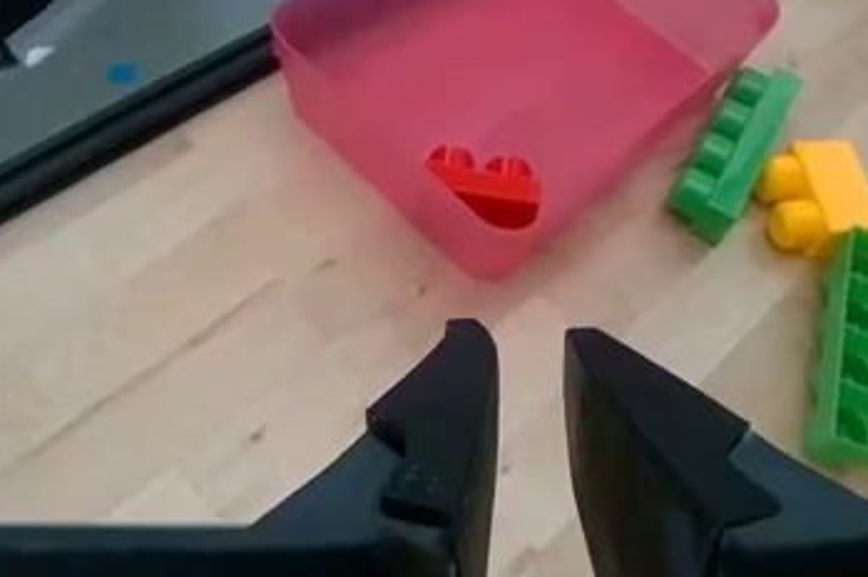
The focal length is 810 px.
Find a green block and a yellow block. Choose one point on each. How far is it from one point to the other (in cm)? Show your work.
Green block: at (712, 190), depth ≈ 44.5 cm
Yellow block: at (812, 177), depth ≈ 45.7 cm
Gap in the image plane ≈ 6.2 cm
Depth gap = 45.7 − 44.5 = 1.2 cm
Total distance = √(gap in the image plane² + depth gap²) = √(6.2² + 1.2²) = 6.3 cm
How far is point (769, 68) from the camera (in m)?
0.543
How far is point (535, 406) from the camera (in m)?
0.398
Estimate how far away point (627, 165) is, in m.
0.445
